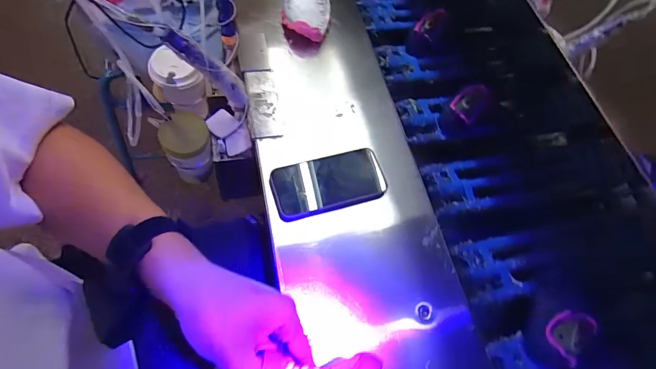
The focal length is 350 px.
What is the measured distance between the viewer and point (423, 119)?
2.188ft

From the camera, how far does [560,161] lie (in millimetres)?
650

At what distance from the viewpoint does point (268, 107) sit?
1.874 feet

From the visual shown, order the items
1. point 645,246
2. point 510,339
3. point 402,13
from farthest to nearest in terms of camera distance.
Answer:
point 402,13 → point 645,246 → point 510,339

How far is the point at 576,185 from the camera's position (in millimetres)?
633

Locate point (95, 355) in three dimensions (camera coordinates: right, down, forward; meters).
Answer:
(-0.232, 0.170, 0.353)

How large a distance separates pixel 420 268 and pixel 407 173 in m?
0.152

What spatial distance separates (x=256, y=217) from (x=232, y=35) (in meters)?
0.326

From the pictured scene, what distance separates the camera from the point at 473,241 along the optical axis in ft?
1.861

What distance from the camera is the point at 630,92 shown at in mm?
750

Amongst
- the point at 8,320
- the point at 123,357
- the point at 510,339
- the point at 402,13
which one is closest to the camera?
the point at 8,320

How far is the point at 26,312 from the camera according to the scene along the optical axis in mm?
293

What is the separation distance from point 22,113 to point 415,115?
1.847 ft

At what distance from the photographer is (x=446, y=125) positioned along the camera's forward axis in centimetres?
65.9

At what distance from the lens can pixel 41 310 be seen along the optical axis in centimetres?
30.6

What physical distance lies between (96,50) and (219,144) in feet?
1.640

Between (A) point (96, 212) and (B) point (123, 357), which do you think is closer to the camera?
(A) point (96, 212)

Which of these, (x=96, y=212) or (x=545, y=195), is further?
(x=545, y=195)

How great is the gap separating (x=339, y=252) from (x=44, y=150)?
0.474 metres

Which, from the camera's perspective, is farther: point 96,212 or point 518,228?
point 518,228

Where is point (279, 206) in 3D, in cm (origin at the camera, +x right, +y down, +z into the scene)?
(-6.7, 3.1, 49.1)

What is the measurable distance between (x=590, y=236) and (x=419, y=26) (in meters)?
0.494

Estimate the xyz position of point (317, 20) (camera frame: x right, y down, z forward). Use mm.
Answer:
(-19, -316, 681)
